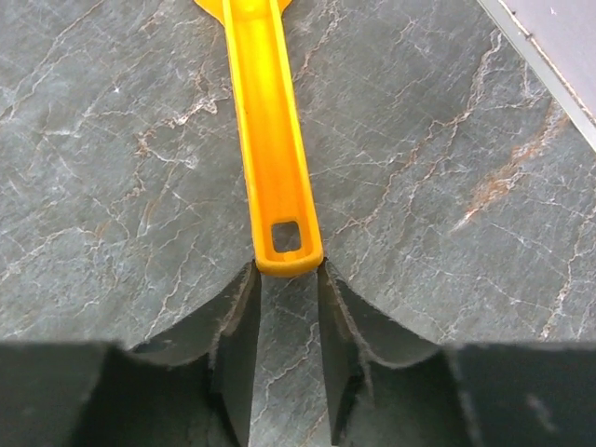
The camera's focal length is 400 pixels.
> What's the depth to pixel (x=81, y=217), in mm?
Roughly 163 millimeters from the viewpoint.
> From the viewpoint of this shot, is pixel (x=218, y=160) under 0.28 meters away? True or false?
True
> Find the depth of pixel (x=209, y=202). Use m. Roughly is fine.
That's 0.16 meters.
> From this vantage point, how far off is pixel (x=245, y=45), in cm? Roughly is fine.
Maybe 16 centimeters.
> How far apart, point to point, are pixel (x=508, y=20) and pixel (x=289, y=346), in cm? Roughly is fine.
About 17 centimeters, straight-line.
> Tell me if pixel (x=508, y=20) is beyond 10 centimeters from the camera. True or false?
True
